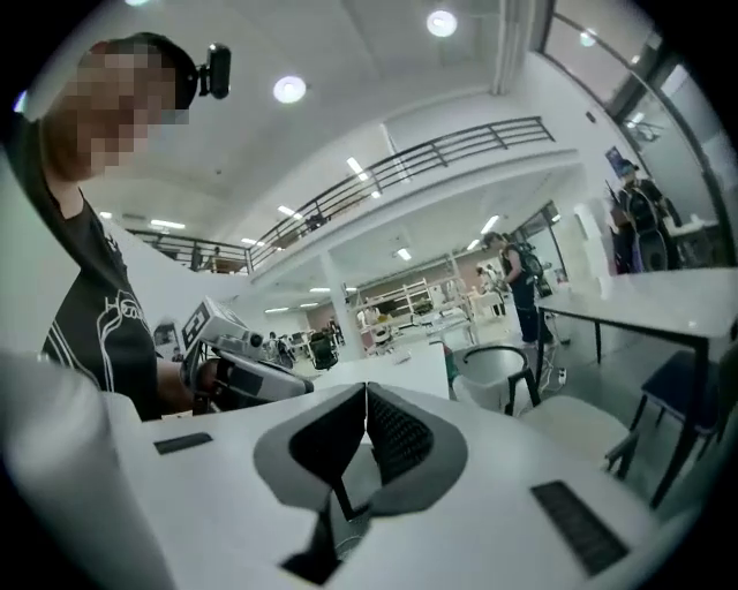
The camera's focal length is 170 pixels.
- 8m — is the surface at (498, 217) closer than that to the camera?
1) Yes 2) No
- 1
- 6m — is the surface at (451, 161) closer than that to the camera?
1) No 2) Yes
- 2
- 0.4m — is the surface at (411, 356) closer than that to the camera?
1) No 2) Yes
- 1
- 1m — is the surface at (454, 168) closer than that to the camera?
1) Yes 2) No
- 2
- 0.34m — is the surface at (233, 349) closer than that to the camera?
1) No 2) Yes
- 2
